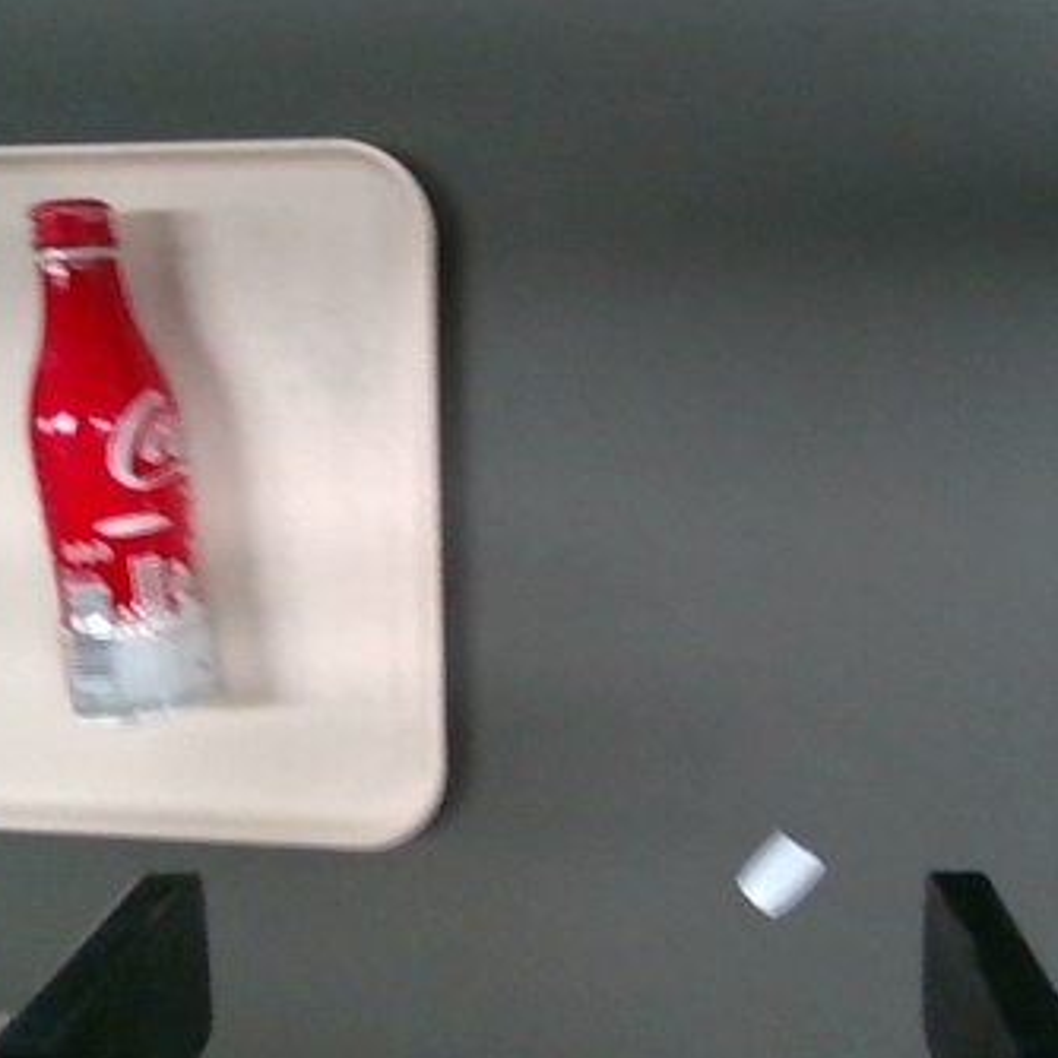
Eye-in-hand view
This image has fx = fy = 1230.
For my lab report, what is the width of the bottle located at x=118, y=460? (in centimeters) It's about 5.1 cm across.
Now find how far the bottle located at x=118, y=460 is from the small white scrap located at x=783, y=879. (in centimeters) About 29.5 cm.
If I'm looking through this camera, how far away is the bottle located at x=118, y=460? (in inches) I'd estimate 17.5 in.
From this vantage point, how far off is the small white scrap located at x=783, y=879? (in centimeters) Depth: 47.1 cm.
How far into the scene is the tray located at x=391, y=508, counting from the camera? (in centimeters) Depth: 47.3 cm.
